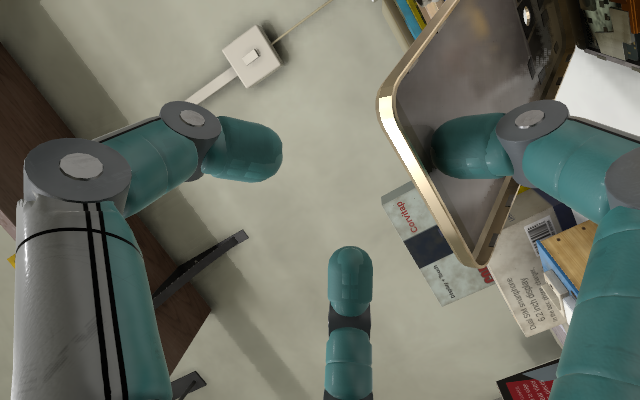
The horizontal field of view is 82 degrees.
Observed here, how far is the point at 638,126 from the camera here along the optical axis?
187 millimetres

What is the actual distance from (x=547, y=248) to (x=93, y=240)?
1.109 ft

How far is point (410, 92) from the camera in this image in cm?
10.9

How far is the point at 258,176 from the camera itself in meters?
0.11

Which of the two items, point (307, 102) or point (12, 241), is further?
point (12, 241)

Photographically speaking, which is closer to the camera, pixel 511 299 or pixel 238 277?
pixel 511 299

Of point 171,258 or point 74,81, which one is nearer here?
point 74,81

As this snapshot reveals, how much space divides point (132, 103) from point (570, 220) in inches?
29.70

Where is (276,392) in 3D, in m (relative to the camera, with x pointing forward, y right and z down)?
(0.944, -0.111, 0.491)

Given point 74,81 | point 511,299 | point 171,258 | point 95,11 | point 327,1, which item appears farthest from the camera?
point 171,258

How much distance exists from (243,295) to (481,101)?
0.80 metres

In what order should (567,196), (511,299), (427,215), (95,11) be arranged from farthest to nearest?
(95,11)
(427,215)
(511,299)
(567,196)

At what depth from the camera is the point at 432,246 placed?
1.631 ft

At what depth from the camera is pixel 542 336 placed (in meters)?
0.81

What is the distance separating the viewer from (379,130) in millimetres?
707

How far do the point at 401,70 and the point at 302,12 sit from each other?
634mm

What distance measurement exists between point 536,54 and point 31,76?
0.90 m

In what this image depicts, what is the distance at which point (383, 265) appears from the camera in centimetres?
79.8

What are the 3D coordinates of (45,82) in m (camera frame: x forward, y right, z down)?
(0.743, -0.551, -0.236)

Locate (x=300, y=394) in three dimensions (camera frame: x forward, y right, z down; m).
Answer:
(0.938, -0.049, 0.493)

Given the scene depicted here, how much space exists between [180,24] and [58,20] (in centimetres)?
24.0

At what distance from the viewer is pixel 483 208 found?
0.14 metres

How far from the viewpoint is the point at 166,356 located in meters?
0.70
